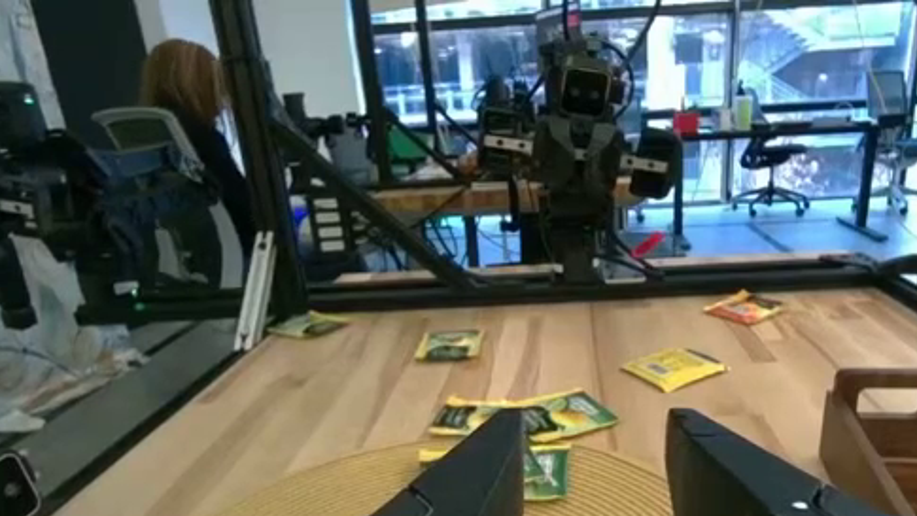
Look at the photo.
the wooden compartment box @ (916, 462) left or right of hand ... right
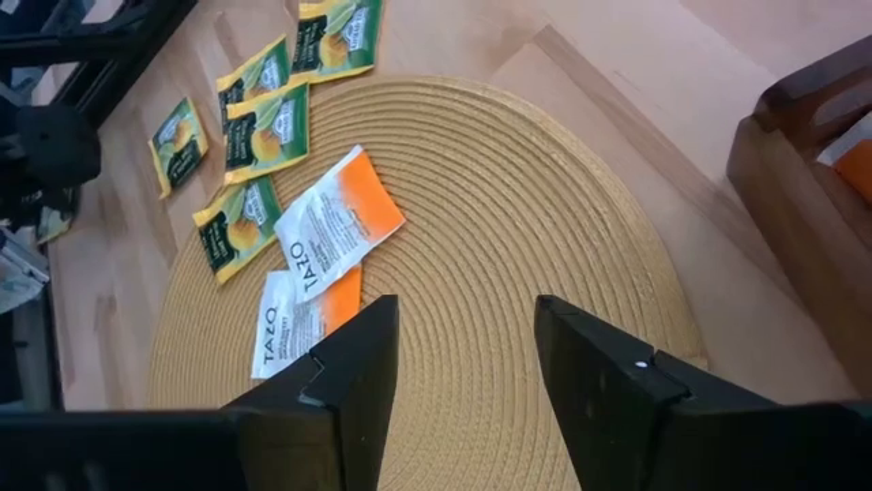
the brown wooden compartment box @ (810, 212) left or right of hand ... right
